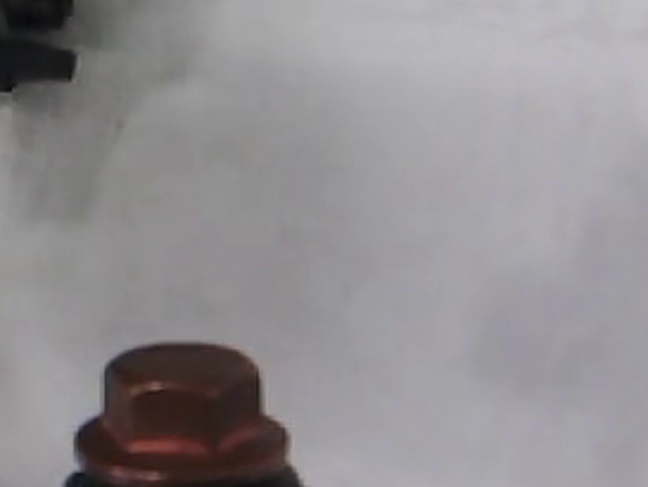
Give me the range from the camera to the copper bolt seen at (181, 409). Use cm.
10.1
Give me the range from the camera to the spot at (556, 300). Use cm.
26.8
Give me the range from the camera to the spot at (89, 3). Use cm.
28.9
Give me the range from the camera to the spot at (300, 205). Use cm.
27.7
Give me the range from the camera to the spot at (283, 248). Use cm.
27.6
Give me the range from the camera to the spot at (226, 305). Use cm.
27.6
